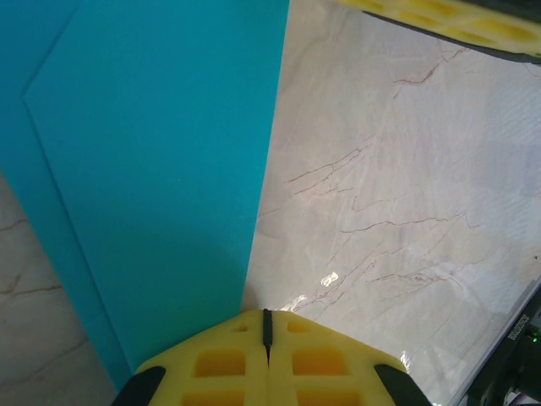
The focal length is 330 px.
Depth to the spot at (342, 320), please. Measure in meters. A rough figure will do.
About 0.12 meters.
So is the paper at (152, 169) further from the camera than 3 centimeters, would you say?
Yes.
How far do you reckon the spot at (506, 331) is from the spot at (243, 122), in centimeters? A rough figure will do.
About 37 centimeters.
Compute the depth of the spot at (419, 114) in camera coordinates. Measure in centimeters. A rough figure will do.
About 12 centimeters.
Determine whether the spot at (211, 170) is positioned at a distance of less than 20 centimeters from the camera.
Yes.
